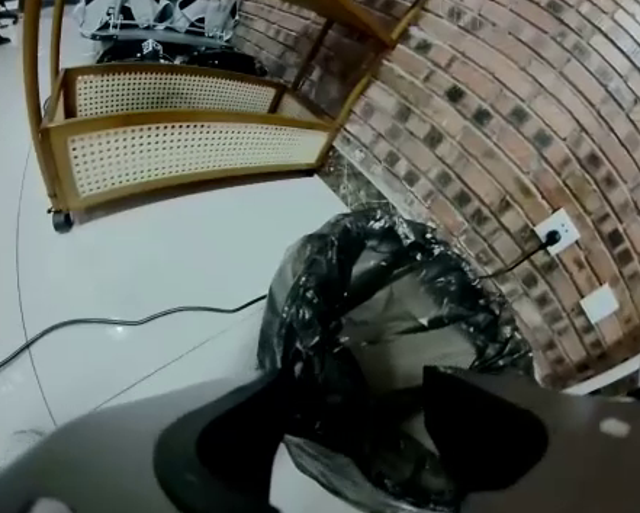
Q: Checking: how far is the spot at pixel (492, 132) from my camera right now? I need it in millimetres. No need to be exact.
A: 384
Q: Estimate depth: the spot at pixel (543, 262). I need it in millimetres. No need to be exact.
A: 384
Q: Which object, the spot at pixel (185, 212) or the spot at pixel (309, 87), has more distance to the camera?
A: spot at pixel (309, 87)
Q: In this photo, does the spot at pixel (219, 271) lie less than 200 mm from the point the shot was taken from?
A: no
